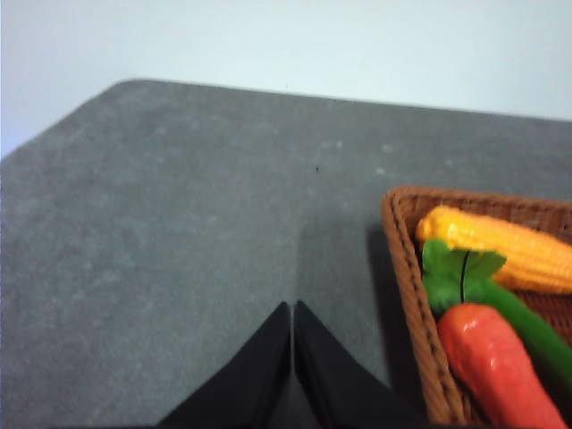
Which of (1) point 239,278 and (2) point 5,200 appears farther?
(2) point 5,200

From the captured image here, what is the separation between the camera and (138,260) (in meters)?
0.33

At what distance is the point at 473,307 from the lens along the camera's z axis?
247 mm

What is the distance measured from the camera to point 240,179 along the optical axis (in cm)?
45.4

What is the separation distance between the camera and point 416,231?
315mm

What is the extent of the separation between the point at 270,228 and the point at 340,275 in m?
0.09

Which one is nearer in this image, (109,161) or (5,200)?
(5,200)

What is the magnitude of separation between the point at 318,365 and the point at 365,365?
19.3cm

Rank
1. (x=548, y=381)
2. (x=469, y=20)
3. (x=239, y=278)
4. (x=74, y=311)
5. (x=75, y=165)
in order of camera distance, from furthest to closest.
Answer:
(x=469, y=20) > (x=75, y=165) > (x=239, y=278) > (x=74, y=311) > (x=548, y=381)

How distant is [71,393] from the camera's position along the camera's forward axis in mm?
230

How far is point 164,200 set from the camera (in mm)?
404

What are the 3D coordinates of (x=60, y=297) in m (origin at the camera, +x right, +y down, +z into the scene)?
(-0.168, 0.059, 0.289)

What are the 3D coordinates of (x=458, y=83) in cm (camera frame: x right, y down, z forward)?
(28.2, -22.8, 71.4)

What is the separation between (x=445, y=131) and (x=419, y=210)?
0.35m

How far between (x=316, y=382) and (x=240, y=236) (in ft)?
0.96

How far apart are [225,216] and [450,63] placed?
1.698 feet

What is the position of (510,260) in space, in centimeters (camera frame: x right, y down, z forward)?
(15.3, 3.3, 29.3)

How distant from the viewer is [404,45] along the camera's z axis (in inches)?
26.84

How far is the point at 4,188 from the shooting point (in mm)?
395

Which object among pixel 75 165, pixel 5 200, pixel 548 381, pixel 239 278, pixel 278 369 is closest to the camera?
pixel 278 369

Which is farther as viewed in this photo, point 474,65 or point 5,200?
point 474,65

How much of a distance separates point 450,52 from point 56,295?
66.7 centimetres

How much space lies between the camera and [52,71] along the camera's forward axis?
72.0 cm
